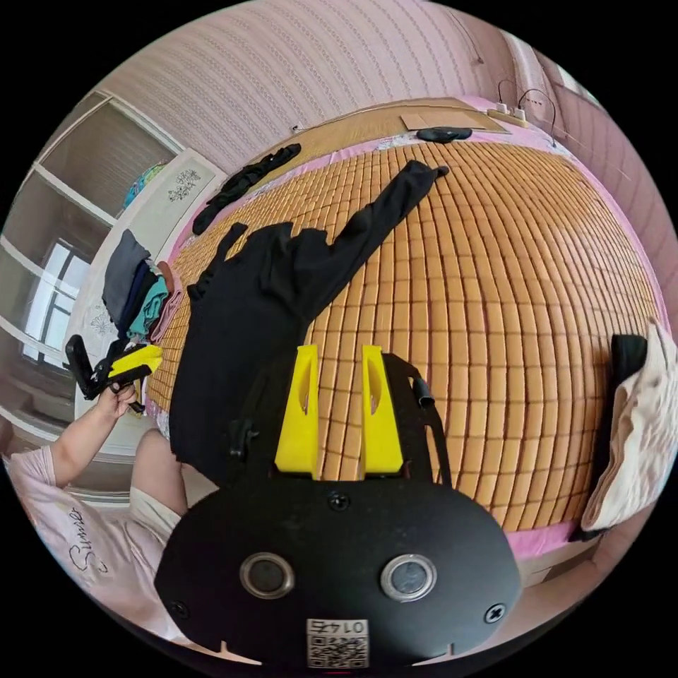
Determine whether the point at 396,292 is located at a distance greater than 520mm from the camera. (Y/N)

N

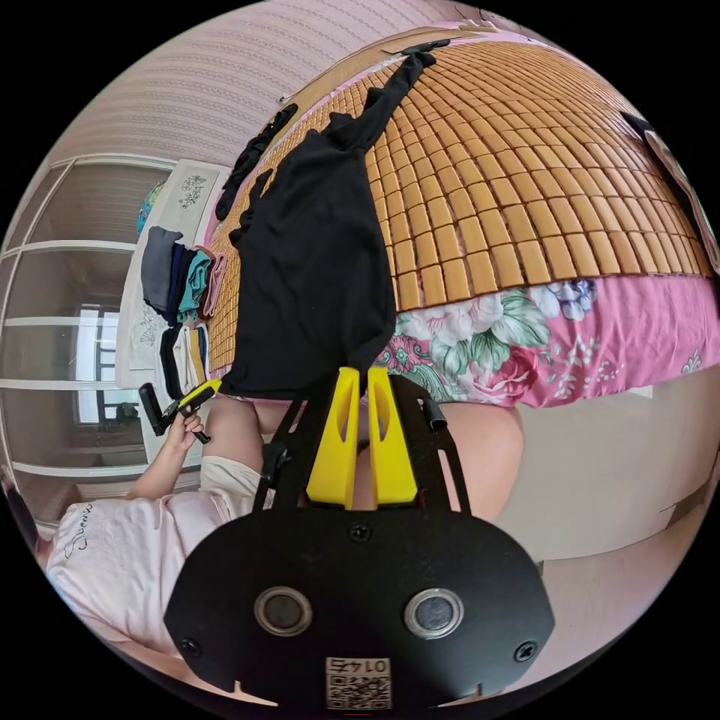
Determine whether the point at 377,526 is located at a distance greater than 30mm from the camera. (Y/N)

Y

